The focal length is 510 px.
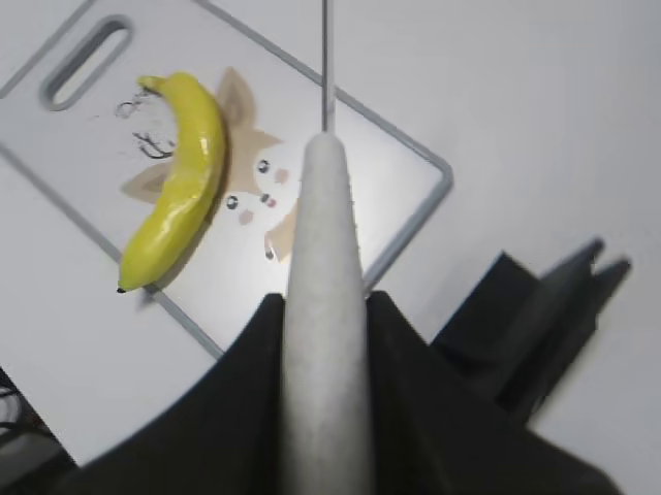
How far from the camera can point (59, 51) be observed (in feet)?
1.534

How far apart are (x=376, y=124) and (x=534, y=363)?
229 millimetres

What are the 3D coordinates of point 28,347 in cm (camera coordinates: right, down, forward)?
(-23.9, 9.3, 40.2)

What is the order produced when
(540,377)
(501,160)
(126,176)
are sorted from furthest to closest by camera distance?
(126,176), (501,160), (540,377)

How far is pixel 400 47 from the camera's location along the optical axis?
0.419 metres

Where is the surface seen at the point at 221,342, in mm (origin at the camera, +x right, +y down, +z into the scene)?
(-83, 86, 380)

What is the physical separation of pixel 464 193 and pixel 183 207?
21.2cm

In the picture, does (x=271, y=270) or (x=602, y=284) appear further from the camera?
(x=271, y=270)

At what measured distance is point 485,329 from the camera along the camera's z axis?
34.0 centimetres

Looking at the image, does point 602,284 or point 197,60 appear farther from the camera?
point 197,60

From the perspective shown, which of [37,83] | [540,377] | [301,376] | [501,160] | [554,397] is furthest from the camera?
[37,83]

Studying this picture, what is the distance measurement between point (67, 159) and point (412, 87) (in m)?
0.297

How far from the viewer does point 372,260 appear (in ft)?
1.244

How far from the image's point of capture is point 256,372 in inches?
3.34

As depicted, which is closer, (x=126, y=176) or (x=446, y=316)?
(x=446, y=316)

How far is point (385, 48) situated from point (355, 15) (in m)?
0.041

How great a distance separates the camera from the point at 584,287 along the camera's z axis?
0.822 ft

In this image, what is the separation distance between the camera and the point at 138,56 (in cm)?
45.1

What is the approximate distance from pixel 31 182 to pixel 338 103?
0.270m

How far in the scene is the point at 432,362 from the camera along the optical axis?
0.286 feet

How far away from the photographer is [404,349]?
9.1cm

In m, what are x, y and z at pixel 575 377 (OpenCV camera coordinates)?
(0.165, 0.102, 0.347)

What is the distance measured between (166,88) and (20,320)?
0.220 meters
